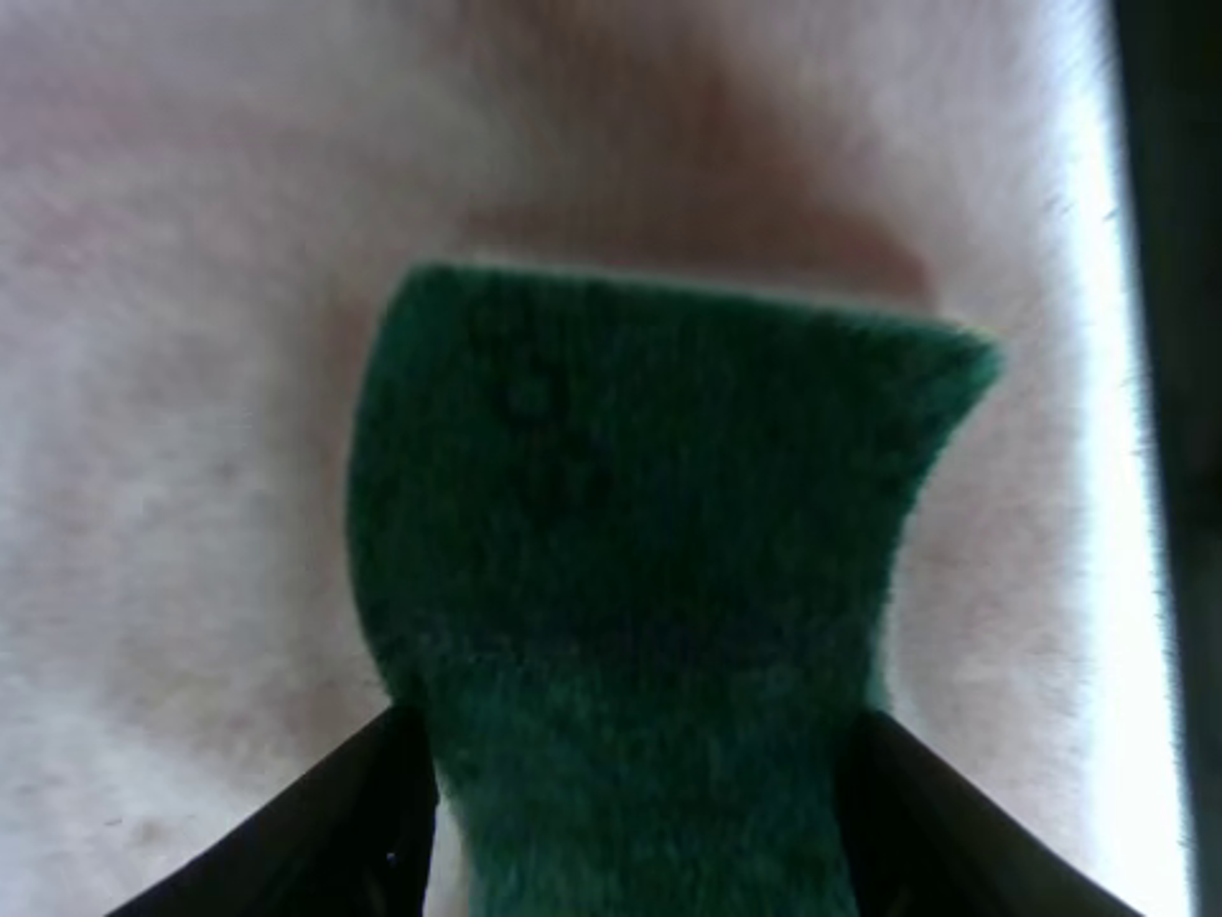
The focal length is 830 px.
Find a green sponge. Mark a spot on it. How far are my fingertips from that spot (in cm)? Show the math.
Where the fingertips would meet: pixel (631, 753), depth: about 9.5 cm
Green sponge: pixel (645, 447), depth: about 8.8 cm
Ahead = object depth - fingertip depth = 8.8 - 9.5 = -0.7 cm
Right of the fingertips: about 0.2 cm
Down from the fingertips: about -3.5 cm
Distance = sqrt(ahead^2 + right^2 + down^2) = sqrt((-0.7)^2 + 0.2^2 + (-3.5)^2) = 3.6 cm
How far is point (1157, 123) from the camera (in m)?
0.099
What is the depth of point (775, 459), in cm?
8.9
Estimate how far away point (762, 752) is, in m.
0.092
